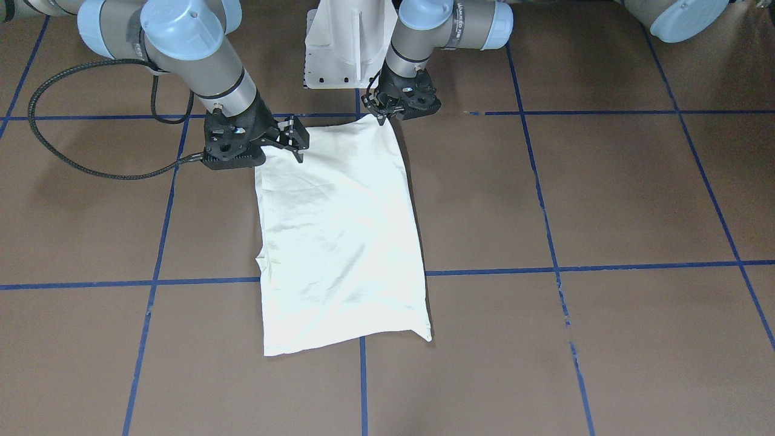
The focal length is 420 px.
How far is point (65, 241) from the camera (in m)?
0.839
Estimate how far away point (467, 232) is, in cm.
88.5
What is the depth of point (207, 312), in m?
0.788
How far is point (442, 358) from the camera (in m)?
0.776
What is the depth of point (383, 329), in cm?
78.0
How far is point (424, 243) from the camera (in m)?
0.864
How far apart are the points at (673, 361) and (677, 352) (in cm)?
2.3
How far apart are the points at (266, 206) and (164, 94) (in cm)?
40.9
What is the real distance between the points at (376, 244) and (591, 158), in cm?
55.3
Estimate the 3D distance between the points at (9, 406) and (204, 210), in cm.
45.6
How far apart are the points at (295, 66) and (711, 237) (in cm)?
103.6
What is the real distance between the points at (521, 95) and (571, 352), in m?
0.623
